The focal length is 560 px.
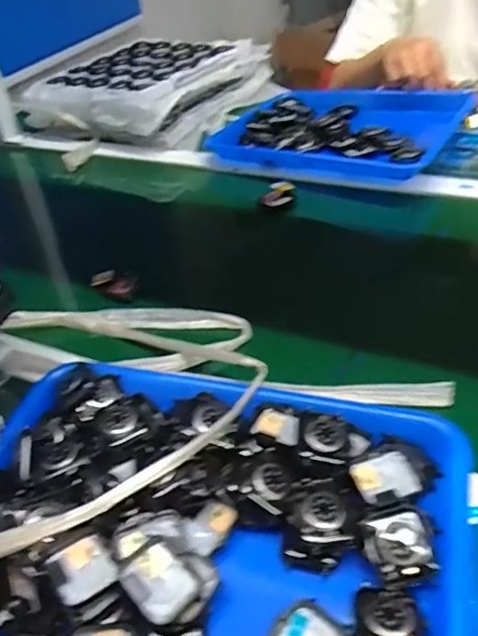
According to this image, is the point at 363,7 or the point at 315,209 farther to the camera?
the point at 363,7

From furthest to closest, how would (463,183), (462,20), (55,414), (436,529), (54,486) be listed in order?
1. (462,20)
2. (463,183)
3. (55,414)
4. (54,486)
5. (436,529)

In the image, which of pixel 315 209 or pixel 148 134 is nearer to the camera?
pixel 315 209

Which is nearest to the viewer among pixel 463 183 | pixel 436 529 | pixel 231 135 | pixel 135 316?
pixel 436 529

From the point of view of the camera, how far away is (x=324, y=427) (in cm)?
37.7

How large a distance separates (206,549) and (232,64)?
2.736ft

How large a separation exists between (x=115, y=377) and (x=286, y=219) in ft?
1.14

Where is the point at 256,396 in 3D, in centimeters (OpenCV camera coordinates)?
(1.3, 5.9, 41.4)

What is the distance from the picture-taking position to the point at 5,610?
33.3cm

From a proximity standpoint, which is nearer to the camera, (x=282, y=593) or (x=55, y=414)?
(x=282, y=593)

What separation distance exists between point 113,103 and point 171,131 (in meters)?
0.10

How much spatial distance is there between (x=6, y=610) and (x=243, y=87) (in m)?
0.85

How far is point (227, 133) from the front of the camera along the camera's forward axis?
2.691 feet

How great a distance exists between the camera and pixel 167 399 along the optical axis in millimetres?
430

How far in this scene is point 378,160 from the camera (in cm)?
70.3

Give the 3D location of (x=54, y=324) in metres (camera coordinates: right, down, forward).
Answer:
(-0.183, 0.007, 0.553)

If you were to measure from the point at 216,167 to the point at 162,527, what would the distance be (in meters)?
0.59

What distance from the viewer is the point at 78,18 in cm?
163.6

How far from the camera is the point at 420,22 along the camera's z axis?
0.95 metres

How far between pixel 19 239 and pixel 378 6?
2.470ft

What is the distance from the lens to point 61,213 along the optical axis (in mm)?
1248

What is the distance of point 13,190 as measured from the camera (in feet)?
3.22

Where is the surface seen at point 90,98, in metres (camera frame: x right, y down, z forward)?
(-0.228, -0.338, 0.863)
